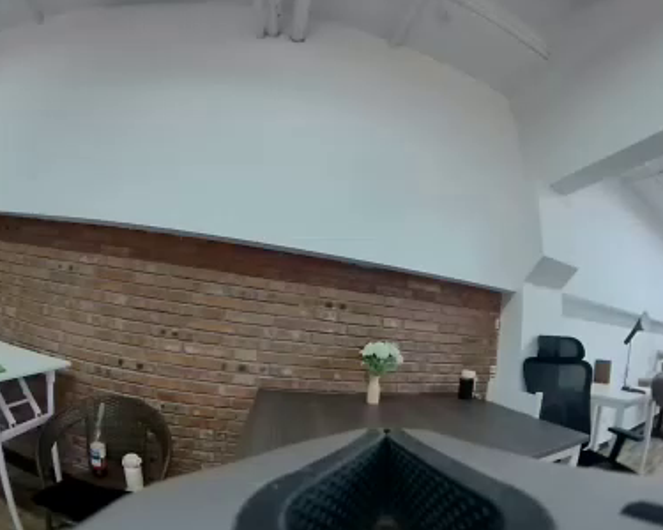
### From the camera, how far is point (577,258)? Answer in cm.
129.8

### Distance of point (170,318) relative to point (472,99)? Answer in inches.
92.0

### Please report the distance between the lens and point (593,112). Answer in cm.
103.3

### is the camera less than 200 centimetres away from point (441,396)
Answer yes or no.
yes

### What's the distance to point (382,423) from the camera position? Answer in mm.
854

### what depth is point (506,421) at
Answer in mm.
843

